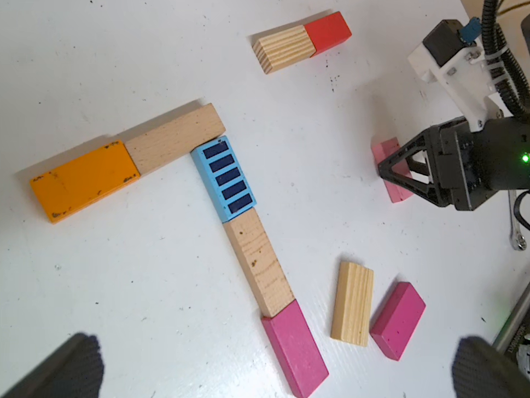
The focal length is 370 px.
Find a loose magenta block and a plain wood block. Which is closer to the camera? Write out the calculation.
Loose magenta block: pixel (397, 318), depth ≈ 32.9 cm
Plain wood block: pixel (176, 137), depth ≈ 27.1 cm
Comparison: 27.1 < 32.9
Answer: plain wood block
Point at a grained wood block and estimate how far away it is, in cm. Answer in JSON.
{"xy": [281, 49], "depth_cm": 34.6}
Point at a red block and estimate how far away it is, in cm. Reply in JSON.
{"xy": [326, 33], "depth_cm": 38.3}
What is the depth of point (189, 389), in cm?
24.3
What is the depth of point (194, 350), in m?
0.250
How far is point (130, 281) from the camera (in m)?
0.242
